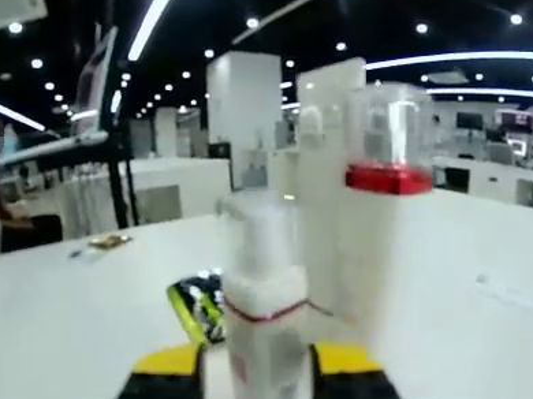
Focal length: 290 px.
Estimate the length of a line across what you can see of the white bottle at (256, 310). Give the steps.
Real size ≈ 2.8 cm
Edge pixels: (226, 311), (305, 310)
Apparent size = √((305 - 226)² + (311 - 310)²) = 79 px
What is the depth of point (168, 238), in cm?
43.9
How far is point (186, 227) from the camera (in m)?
0.498
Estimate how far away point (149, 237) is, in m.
0.449
